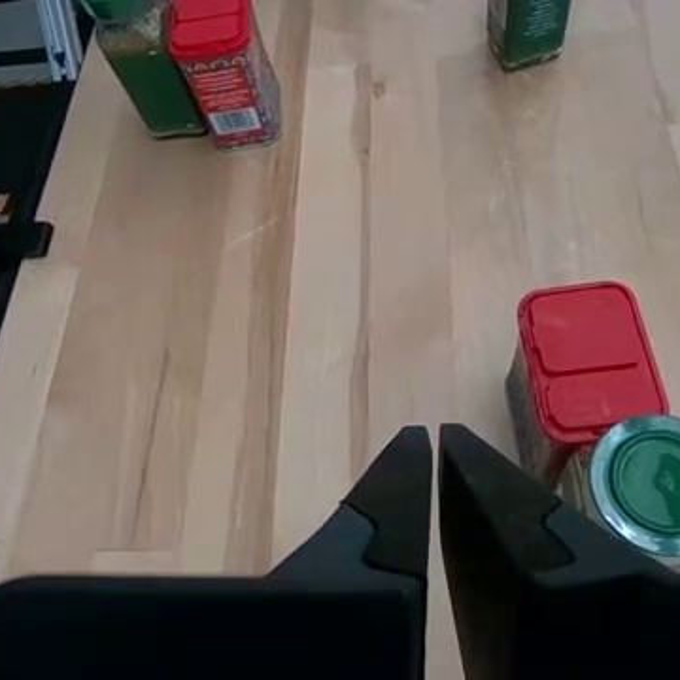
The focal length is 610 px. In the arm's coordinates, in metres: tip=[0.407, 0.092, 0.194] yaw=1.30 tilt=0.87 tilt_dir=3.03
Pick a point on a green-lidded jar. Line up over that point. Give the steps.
Green-lidded jar: pixel (652, 484)
Where the gripper would land: (473, 585)
Offset right in the image ~ 0.060 m
Offset up in the image ~ 0.016 m
Image right, in the arm's axes = (cos(yaw), sin(yaw)) = (cos(1.30), sin(1.30)) = (0.267, 0.964)
Image up, in the arm's axes = (-sin(yaw), cos(yaw)) = (-0.964, 0.267)
Move = offset right * image right + offset up * image up = 0.060 * (0.267, 0.964) + 0.016 * (-0.964, 0.267) = (0.001, 0.062) m
Goal = tip + move = (0.407, 0.092) + (0.001, 0.062) = (0.408, 0.154) m
Distance to move = sqrt(0.001**2 + 0.062**2) = 0.062 m
Already lined up (within 0.02 m)? 0.062 >= 0.02, so no
